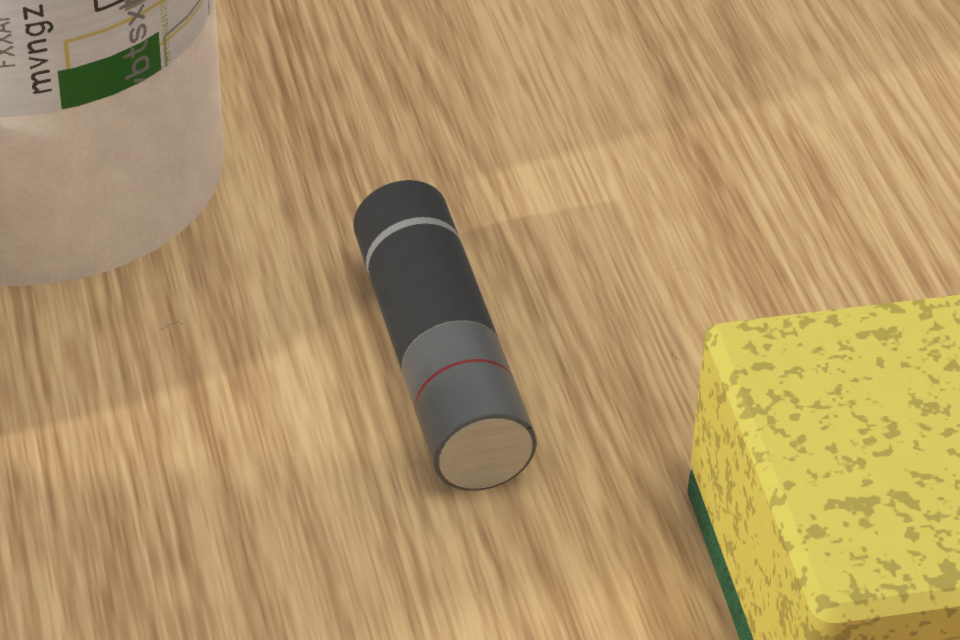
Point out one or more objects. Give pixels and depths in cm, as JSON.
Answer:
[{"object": "battery", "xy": [443, 337], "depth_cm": 44.4}]

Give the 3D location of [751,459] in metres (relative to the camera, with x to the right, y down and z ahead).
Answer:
(0.042, 0.022, 0.396)

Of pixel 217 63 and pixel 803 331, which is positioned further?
pixel 217 63

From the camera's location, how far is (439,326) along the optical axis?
0.446m

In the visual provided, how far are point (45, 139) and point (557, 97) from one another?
0.117 metres

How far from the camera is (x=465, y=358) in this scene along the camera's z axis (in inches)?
17.29

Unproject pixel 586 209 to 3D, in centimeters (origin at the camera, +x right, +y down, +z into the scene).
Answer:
(2.1, -2.2, 49.9)

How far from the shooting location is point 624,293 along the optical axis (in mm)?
481

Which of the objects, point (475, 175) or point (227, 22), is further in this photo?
point (227, 22)

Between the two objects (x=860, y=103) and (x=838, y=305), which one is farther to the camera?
(x=860, y=103)

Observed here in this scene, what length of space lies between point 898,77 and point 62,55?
0.601 feet

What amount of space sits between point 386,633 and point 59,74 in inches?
4.56

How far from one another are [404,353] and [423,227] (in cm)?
2.8

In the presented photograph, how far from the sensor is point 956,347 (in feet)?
1.353

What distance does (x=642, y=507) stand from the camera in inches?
17.29

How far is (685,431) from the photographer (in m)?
0.453

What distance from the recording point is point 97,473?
17.41 inches

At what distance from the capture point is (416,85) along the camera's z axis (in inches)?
20.77
